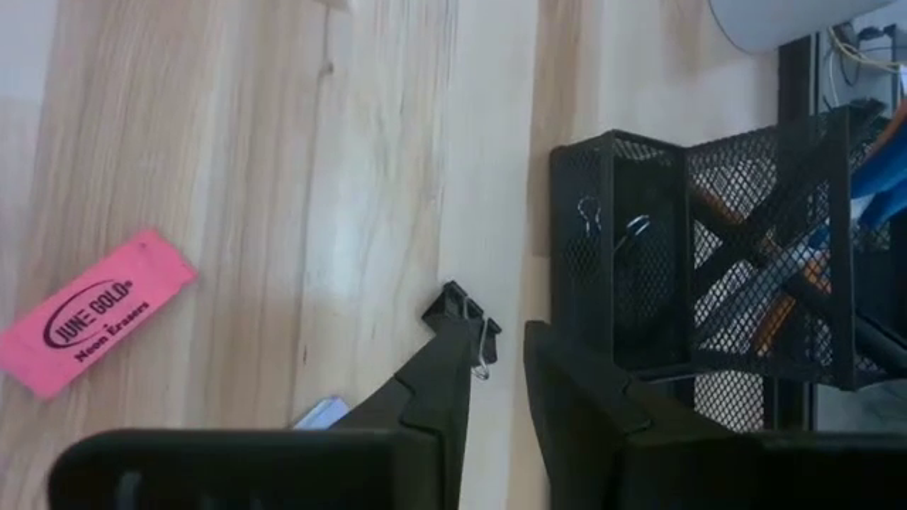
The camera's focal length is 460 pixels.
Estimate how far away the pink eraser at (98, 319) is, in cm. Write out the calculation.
Physical span ≈ 2.1 cm
Edges: (68, 283), (117, 342)
Span in the image = √((117 − 68)² + (342 − 283)²) = 77 px
Depth = focal length × physical span ÷ span in the image = 460 × 2.1 ÷ 77 = 12.5 cm
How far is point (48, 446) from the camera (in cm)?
13.0
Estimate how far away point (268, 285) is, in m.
0.160
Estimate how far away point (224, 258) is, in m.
0.153
